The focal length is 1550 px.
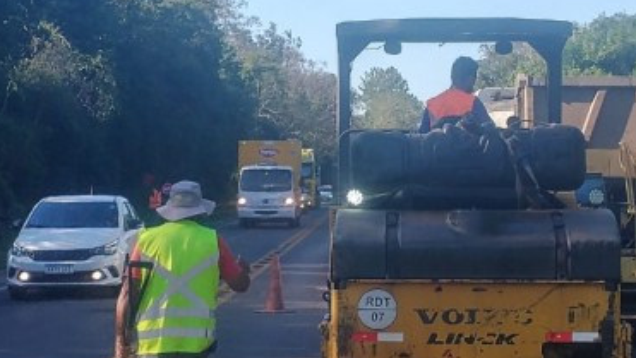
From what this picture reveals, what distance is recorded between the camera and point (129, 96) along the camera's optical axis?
57449mm

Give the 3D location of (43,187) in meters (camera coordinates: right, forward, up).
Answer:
(-8.56, 48.92, -0.27)

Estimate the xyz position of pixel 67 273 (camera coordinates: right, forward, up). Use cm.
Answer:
(-360, 2252, -136)

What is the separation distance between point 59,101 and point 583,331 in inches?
1650

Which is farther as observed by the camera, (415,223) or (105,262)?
(105,262)

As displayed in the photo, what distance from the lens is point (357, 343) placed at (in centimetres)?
959

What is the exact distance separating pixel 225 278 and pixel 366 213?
1.16 meters

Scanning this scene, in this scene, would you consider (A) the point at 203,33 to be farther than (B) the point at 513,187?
Yes

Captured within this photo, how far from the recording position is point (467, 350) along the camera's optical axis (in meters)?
9.52

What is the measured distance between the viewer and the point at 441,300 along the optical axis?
9.52 metres

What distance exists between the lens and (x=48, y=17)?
168 feet

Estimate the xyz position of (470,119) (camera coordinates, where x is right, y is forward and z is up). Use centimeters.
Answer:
(104, 1061, 41)

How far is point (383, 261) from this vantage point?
9622mm

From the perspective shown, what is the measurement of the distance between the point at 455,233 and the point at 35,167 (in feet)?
125

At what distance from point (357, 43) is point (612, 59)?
4353 centimetres

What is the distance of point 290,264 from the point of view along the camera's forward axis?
30.7 m

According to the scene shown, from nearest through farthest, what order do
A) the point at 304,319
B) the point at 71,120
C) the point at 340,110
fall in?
the point at 340,110, the point at 304,319, the point at 71,120

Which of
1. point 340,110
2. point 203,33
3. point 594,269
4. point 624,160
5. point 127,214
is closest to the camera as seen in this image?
point 594,269

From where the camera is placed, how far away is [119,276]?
73.7 feet

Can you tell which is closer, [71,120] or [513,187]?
[513,187]

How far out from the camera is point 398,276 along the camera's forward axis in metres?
9.59

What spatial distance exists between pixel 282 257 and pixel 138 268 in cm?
2442

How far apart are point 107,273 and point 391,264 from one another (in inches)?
532
